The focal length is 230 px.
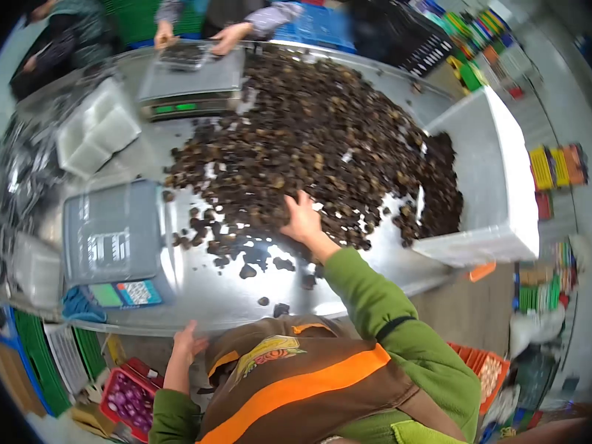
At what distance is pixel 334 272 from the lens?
1.549 ft

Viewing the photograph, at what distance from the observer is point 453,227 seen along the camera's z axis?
651 mm

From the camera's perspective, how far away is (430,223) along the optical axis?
72.8 cm

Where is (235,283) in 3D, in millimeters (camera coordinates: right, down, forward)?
(-169, 173, 604)

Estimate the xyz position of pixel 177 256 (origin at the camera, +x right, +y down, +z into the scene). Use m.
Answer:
(-0.372, 0.109, 0.639)

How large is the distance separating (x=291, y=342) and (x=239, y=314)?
0.354 metres

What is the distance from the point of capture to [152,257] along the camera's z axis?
17.44 inches

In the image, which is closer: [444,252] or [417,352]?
[417,352]

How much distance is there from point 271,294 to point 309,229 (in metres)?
0.221

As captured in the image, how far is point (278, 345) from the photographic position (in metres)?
0.285

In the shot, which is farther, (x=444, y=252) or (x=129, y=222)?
(x=444, y=252)

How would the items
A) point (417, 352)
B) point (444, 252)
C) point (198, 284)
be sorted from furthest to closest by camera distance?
1. point (444, 252)
2. point (198, 284)
3. point (417, 352)

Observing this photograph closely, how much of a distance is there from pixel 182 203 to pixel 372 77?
1.016 meters

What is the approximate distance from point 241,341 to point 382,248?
0.536m

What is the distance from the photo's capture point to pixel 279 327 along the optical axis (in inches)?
17.86

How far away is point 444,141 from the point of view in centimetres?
82.2

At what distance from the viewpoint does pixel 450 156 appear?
2.670ft

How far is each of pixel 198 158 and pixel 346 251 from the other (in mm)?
494

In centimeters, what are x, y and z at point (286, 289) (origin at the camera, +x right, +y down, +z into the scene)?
(-2.9, 19.8, 64.6)

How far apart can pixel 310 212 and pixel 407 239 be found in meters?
0.425

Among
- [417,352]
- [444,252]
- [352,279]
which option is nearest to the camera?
[417,352]

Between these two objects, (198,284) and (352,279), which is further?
(198,284)

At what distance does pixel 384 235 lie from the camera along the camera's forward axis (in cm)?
74.2
